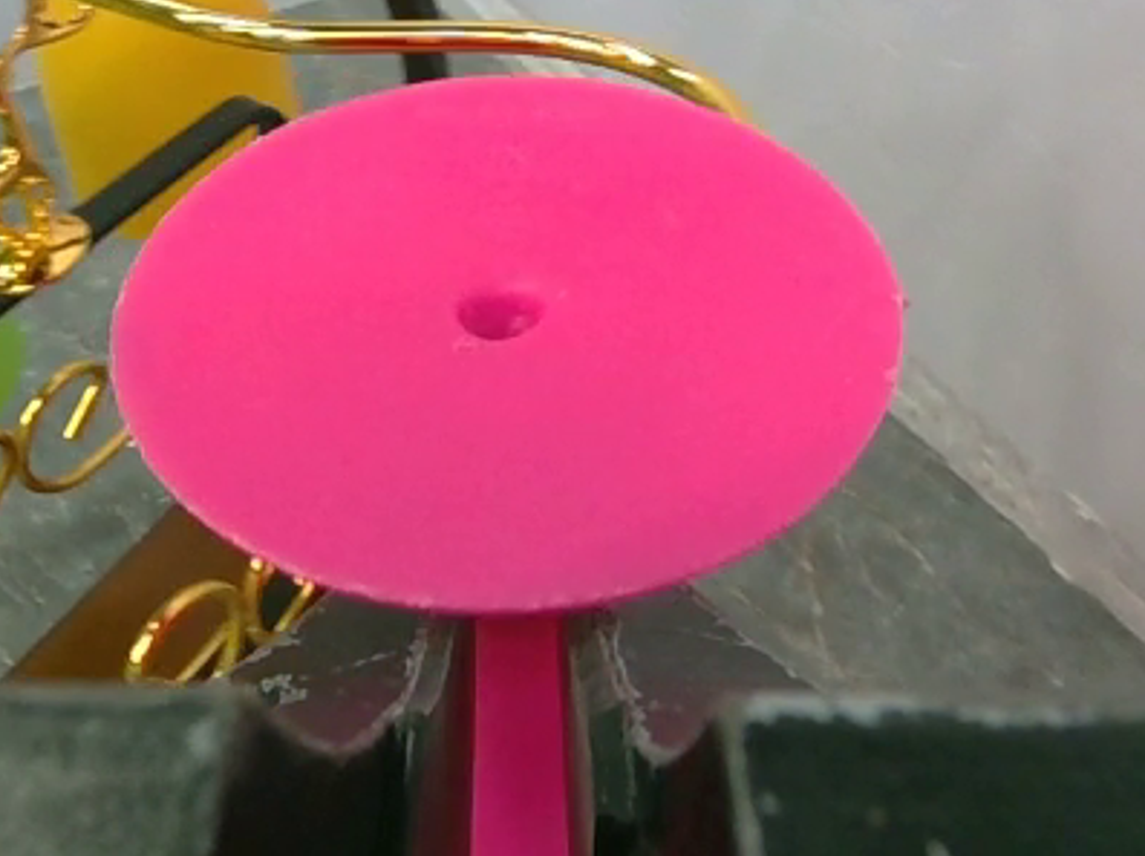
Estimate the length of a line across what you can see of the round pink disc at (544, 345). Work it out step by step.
Physical size ≈ 7.2 cm
Endpoints: (113, 345), (898, 345)
Size in the image = 898 − 113 = 785 px
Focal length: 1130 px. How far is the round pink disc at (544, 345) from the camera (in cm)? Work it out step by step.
Distance from the camera = focal length × physical size / size in the image = 1130 × 7.2 / 785 = 10.4 cm
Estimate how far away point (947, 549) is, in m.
0.412
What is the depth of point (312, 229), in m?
0.117
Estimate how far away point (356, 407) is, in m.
0.099
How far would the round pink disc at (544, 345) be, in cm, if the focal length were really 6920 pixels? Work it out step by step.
Distance from the camera = focal length × physical size / size in the image = 6920 × 7.2 / 785 = 63.5 cm
